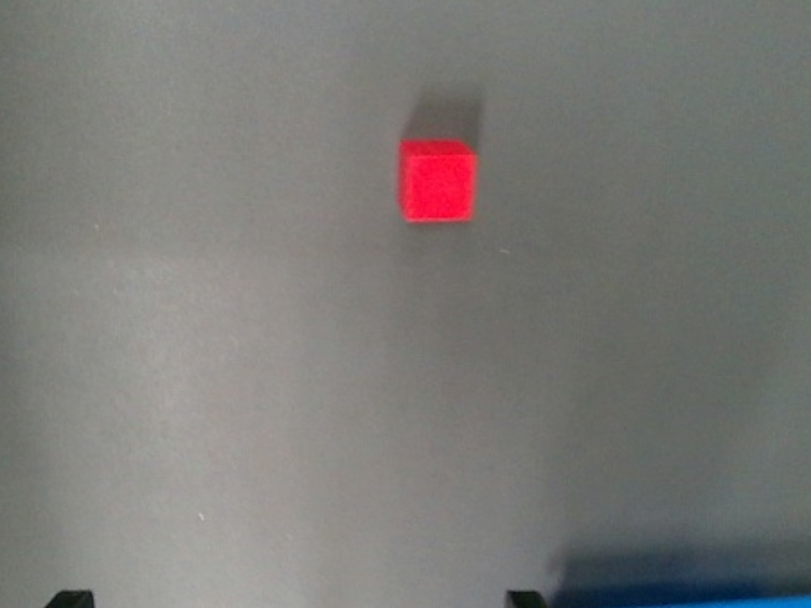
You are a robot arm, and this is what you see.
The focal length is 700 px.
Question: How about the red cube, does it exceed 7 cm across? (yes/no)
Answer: no

